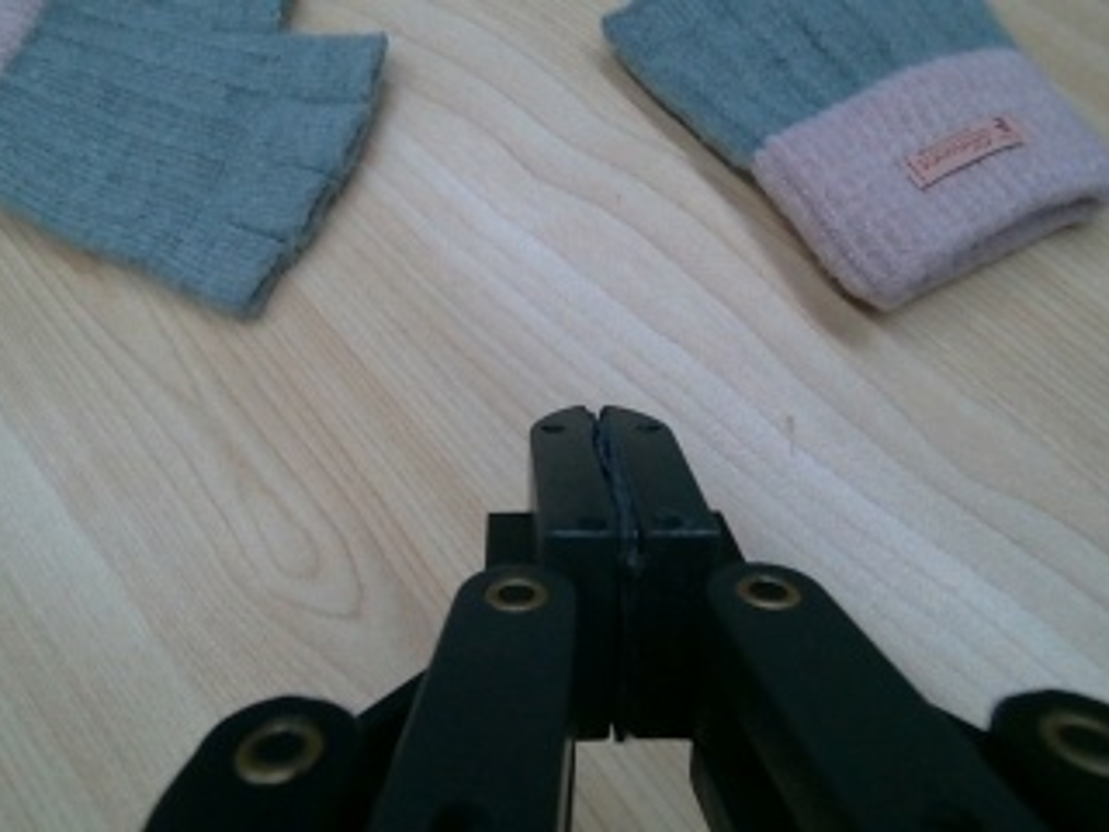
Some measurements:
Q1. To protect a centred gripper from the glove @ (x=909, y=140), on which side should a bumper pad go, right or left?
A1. Right.

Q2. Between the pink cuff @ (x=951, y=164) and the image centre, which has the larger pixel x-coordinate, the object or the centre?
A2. The object.

